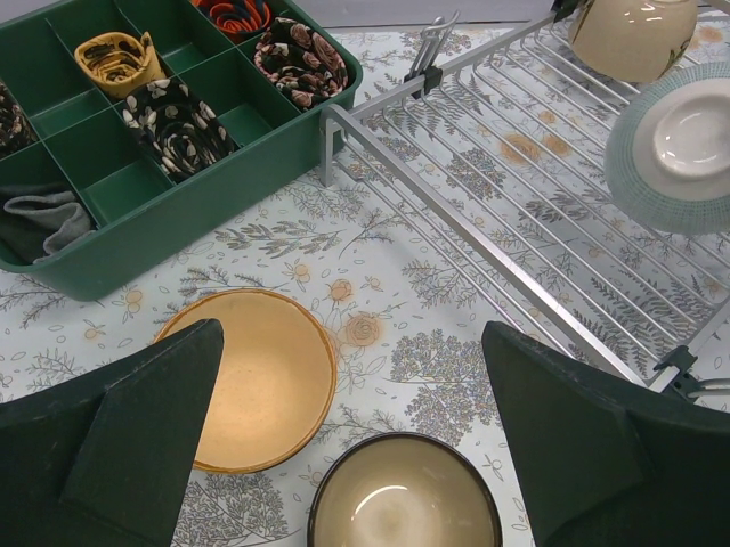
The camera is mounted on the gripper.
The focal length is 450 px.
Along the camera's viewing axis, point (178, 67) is 18.1 inches out.
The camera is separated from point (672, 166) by 10.4 inches.
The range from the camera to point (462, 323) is 14.6 inches.
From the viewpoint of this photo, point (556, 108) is 18.7 inches away.
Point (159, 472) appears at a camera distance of 4.1 inches.
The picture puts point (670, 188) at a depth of 10.7 inches.
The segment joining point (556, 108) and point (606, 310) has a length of 9.0 inches.
